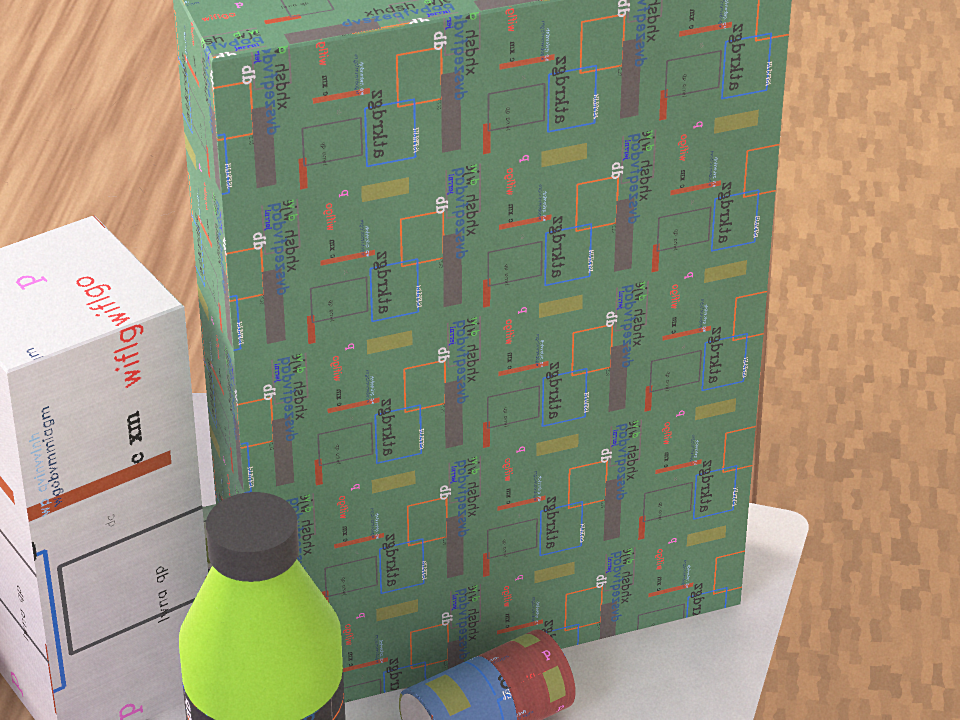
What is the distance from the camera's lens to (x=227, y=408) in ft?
2.992

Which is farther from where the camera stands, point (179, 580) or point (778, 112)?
point (179, 580)

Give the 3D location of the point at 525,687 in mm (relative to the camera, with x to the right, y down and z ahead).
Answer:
(17, 126, 965)

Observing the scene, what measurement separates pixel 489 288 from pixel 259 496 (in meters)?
0.120

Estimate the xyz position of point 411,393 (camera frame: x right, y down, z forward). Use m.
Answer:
(-0.025, 0.012, 0.914)

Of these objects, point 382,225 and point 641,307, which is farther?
point 641,307

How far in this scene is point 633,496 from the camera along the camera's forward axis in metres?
0.983

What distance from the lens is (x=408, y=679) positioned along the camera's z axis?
1000 millimetres

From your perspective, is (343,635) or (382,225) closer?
(382,225)

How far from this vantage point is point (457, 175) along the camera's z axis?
863 mm

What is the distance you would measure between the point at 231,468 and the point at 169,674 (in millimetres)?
102

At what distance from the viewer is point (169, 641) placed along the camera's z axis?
97.3 centimetres

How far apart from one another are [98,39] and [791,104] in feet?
5.315

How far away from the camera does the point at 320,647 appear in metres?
0.845

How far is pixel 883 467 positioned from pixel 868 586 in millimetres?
170

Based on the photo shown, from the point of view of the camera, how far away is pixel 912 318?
2.588 metres

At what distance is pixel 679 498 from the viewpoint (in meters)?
0.992
